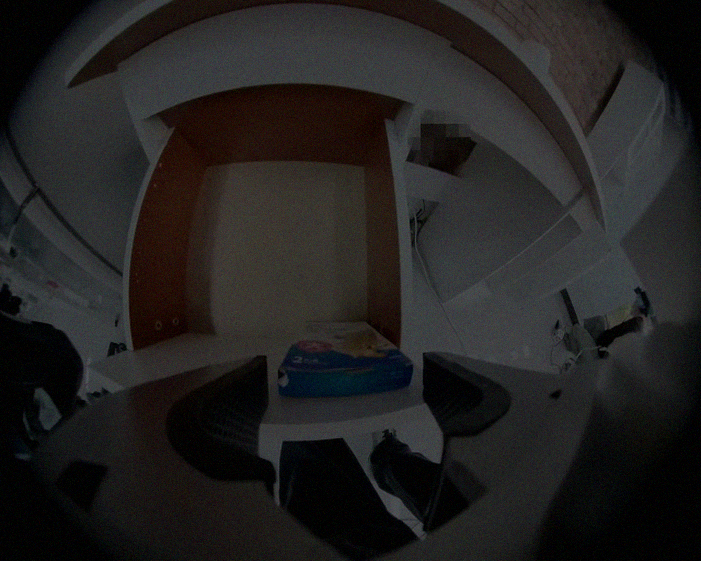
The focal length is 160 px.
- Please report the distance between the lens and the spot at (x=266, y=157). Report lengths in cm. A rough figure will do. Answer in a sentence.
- The spot at (x=266, y=157) sits 21 cm from the camera.
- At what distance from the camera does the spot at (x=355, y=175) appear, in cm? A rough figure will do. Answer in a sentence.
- By my estimate, the spot at (x=355, y=175) is 24 cm from the camera.
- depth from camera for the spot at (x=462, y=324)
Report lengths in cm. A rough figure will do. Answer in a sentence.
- The scene depth at the spot at (x=462, y=324) is 81 cm.
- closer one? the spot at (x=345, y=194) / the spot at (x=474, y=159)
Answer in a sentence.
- In this photo, of the spot at (x=345, y=194) and the spot at (x=474, y=159), the one closer to the camera is the spot at (x=345, y=194).
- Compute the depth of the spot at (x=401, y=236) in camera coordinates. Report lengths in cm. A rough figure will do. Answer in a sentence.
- The estimated depth of the spot at (x=401, y=236) from the camera is 15 cm.
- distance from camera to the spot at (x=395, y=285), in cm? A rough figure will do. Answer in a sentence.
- The spot at (x=395, y=285) sits 15 cm from the camera.
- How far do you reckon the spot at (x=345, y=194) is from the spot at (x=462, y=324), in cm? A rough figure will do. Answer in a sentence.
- Measured point to point, the spot at (x=345, y=194) and the spot at (x=462, y=324) are 96 cm apart.
